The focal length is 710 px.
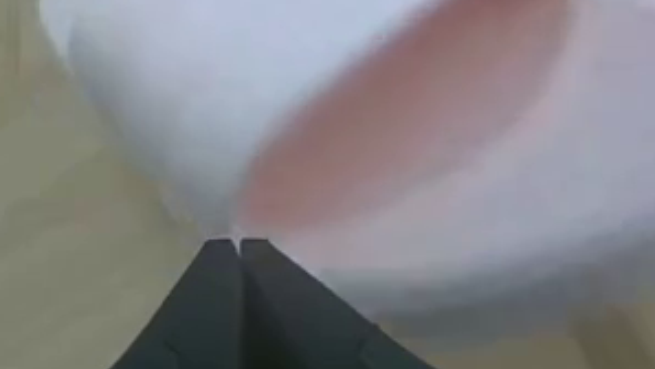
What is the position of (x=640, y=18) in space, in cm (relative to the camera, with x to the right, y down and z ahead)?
(9.2, -5.0, 23.4)

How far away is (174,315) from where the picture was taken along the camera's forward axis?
7.7 cm

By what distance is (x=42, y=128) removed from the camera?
31.8 centimetres

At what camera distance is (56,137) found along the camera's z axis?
1.032 ft

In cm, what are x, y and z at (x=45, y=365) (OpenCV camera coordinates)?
(-10.5, 6.8, 25.4)

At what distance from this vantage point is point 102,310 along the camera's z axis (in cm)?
26.4

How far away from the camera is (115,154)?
304 mm

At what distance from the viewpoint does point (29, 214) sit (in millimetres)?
293

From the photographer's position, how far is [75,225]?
28.6 cm

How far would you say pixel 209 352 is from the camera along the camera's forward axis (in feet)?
0.227

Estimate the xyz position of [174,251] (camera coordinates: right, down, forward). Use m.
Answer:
(-0.060, 0.026, 0.274)

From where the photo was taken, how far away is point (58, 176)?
0.988 ft
